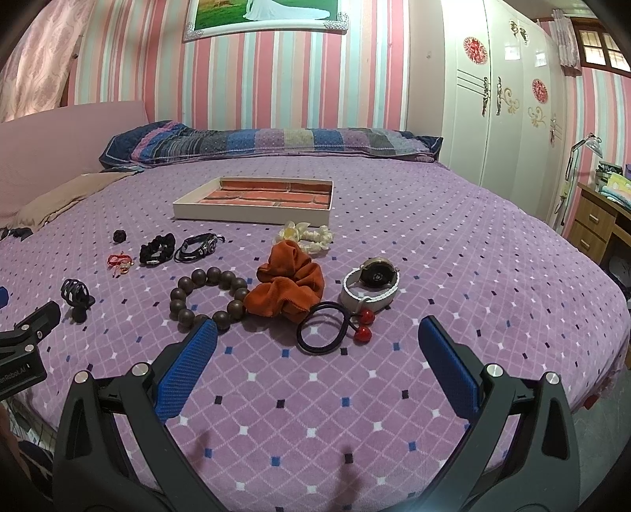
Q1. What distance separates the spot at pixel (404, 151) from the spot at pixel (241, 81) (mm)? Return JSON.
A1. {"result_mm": 1383}

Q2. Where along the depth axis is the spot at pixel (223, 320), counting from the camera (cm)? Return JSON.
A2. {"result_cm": 22.0}

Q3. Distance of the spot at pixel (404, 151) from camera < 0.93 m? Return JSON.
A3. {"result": false}

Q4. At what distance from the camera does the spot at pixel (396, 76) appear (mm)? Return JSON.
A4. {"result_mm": 1575}

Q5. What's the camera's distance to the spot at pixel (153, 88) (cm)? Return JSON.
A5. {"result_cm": 143.9}

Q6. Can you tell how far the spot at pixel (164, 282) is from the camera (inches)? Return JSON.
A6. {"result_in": 10.8}

